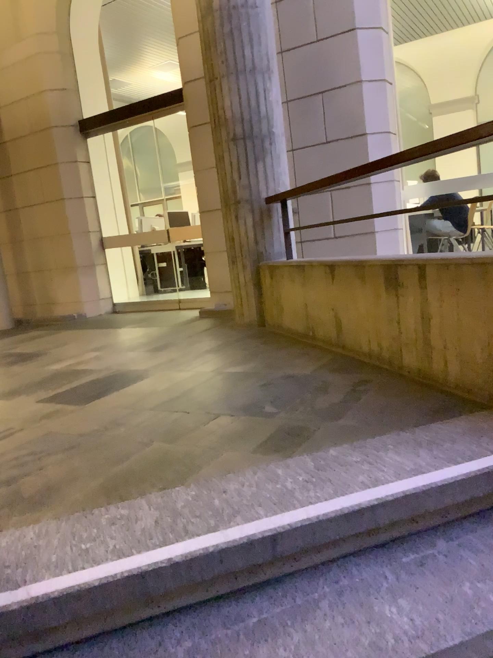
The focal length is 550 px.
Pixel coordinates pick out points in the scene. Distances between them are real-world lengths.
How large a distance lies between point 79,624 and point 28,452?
916 millimetres

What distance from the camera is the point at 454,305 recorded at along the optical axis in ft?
6.66

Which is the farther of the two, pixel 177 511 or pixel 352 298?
pixel 352 298

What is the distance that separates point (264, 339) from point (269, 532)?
233cm

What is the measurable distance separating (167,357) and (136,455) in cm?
157

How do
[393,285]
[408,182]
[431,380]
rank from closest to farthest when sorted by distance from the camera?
[431,380] → [393,285] → [408,182]

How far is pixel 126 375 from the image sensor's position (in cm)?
304

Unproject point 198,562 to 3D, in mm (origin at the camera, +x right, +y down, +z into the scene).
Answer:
(-108, 547, 1242)

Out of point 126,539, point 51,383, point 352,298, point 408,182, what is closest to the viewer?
point 126,539

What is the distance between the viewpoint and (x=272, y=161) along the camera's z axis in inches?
153

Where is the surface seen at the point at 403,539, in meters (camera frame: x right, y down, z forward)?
(0.41, 0.57, 1.42)

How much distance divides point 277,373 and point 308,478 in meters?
1.21

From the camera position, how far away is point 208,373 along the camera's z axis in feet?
9.42

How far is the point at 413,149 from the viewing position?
2146 mm

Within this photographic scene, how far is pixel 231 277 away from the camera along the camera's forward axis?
4.28 meters

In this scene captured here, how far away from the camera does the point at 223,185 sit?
4.08m

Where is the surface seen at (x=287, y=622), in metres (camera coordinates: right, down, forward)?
(0.09, 0.65, 1.19)

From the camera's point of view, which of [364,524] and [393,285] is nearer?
[364,524]

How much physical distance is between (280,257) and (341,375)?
5.23ft

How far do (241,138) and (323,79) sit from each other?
1.06 metres

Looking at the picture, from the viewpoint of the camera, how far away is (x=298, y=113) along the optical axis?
457cm

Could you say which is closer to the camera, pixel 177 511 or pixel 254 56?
pixel 177 511

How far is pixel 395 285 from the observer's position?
2379 millimetres
